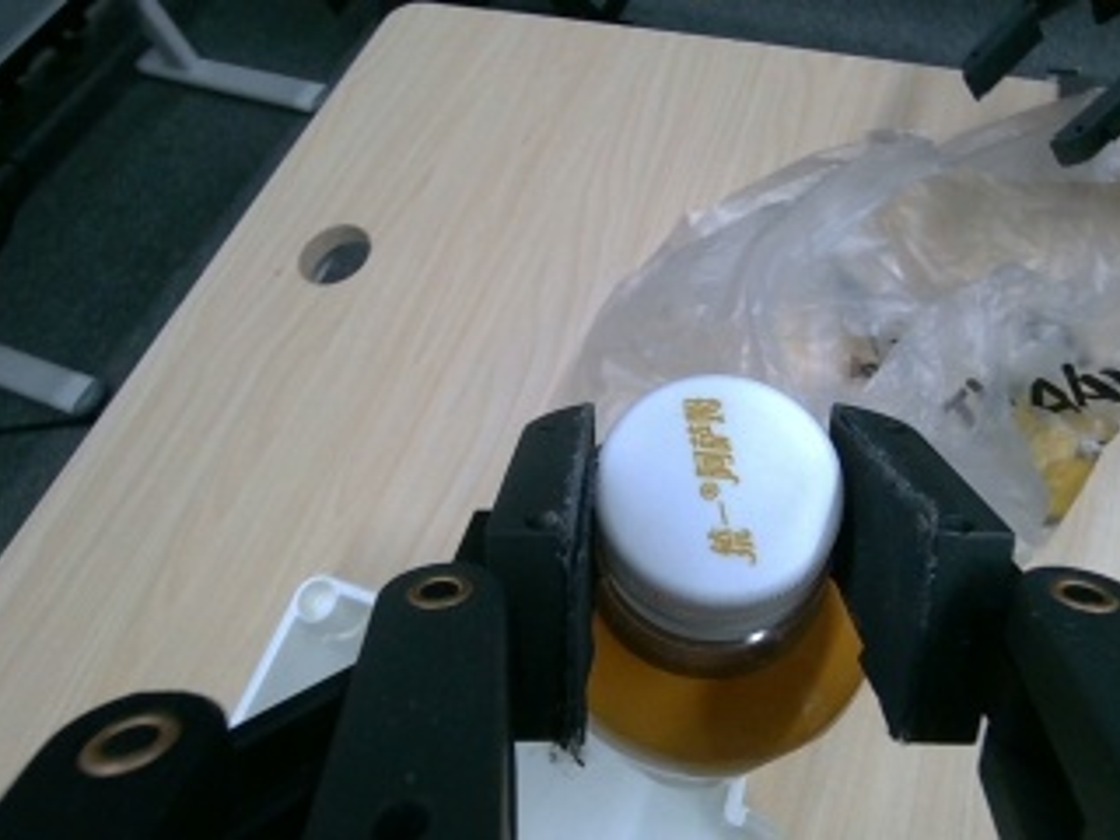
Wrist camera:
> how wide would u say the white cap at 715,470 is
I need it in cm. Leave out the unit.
2.8
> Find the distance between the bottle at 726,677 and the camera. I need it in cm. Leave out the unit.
9.4
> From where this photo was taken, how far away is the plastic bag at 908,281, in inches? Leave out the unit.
16.1
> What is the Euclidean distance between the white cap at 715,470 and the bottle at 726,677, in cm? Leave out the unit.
2.6
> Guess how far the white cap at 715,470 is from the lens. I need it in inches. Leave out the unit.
3.6
